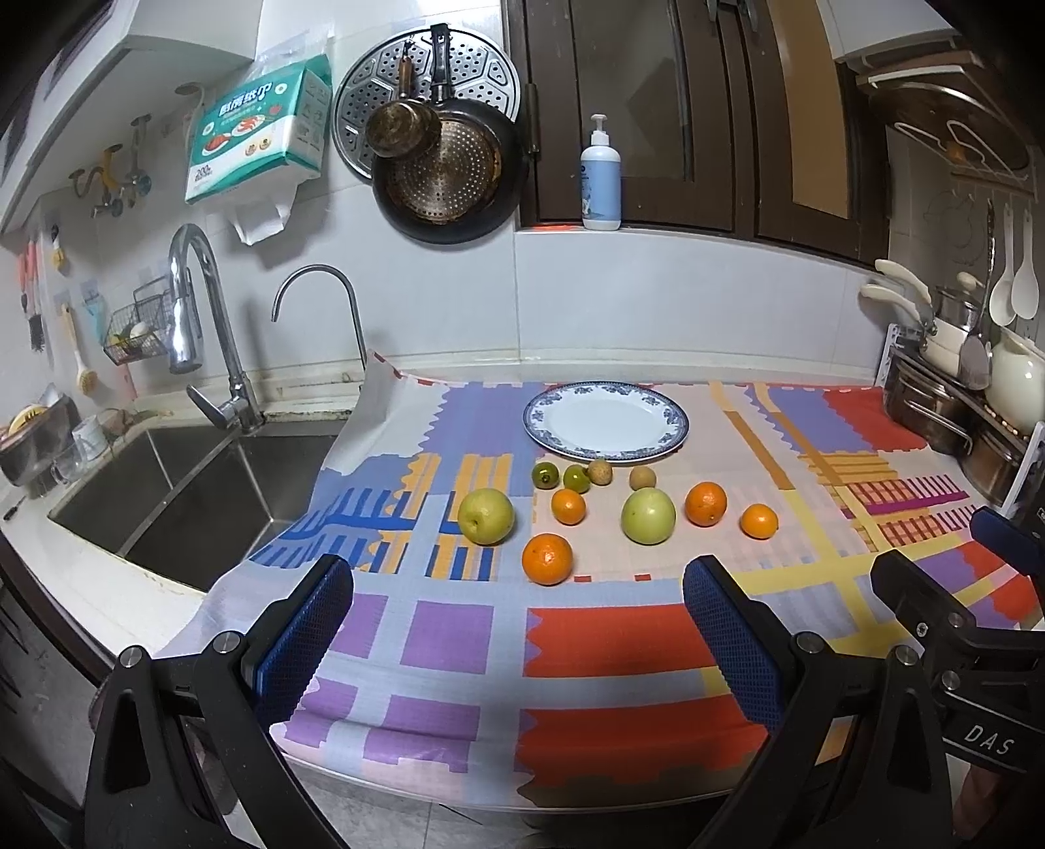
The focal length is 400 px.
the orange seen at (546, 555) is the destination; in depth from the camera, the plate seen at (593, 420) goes closer
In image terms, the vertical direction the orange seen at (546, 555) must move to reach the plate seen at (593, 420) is up.
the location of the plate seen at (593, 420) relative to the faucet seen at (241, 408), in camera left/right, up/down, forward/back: 583 mm right, 30 mm down and 48 mm back
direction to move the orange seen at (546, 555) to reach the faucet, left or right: left
